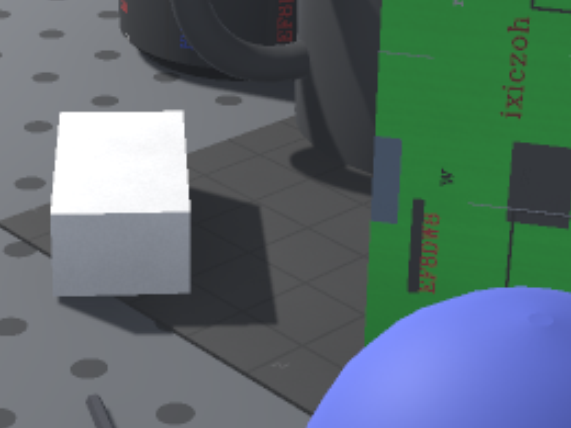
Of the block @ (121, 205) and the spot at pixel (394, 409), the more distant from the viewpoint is the block @ (121, 205).
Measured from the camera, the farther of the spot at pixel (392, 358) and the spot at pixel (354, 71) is the spot at pixel (354, 71).
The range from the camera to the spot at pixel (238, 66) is 43.3 centimetres.
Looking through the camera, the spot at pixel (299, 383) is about 34.2 centimetres away.
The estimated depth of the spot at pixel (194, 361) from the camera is 35.1 centimetres.
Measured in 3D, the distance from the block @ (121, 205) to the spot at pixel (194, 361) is 4.0 centimetres.
